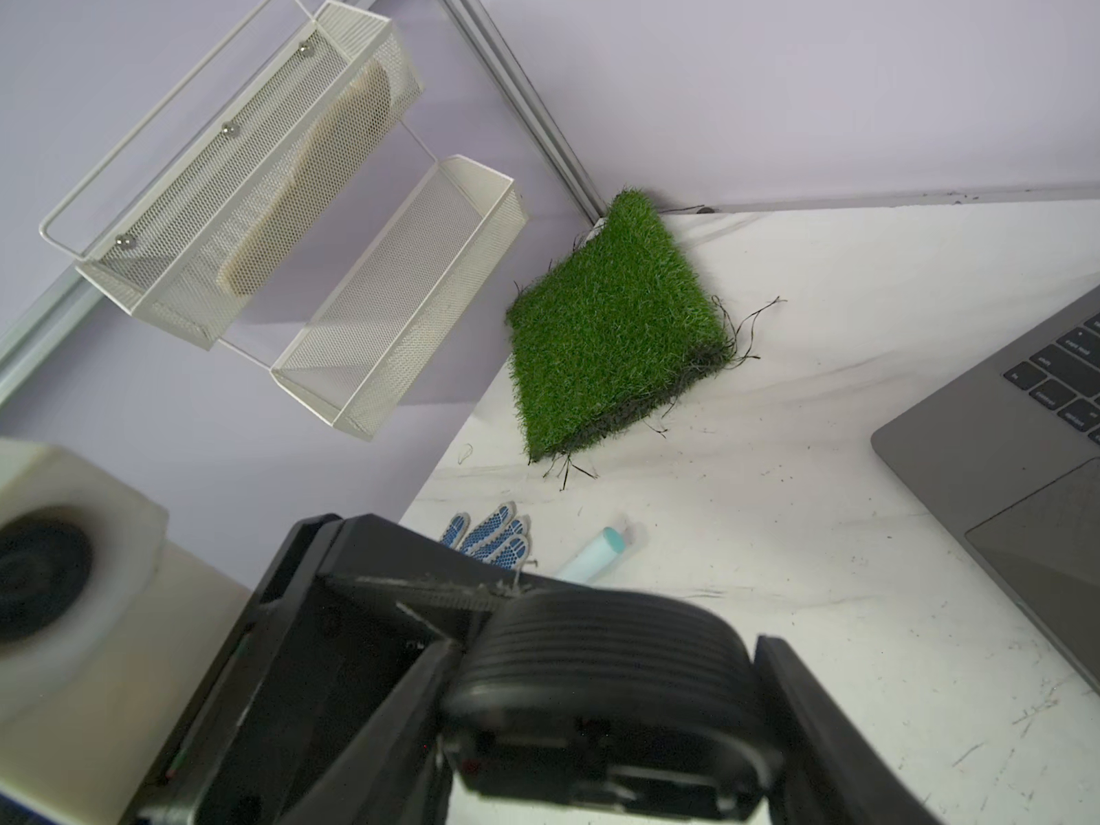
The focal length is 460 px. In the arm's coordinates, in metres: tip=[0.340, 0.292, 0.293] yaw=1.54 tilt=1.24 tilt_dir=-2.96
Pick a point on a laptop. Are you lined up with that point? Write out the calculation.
Laptop: at (1085, 456)
Where the gripper would land if lowered straight down: (846, 776)
Error right in the image ≈ 0.180 m
Error up in the image ≈ 0.137 m
Image right, in the arm's axes = (cos(yaw), sin(yaw)) = (cos(1.54), sin(1.54)) = (0.031, 1.000)
Image up, in the arm's axes = (-sin(yaw), cos(yaw)) = (-1.000, 0.031)
Move = error right * image right + error up * image up = 0.180 * (0.031, 1.000) + 0.137 * (-1.000, 0.031) = (-0.131, 0.184) m
Goal = tip + move = (0.340, 0.292) + (-0.131, 0.184) = (0.209, 0.476) m
Length of the move = sqrt((-0.131)^2 + 0.184^2) = 0.226 m
Lined up (within 0.02 m)? 0.226 >= 0.02, so no
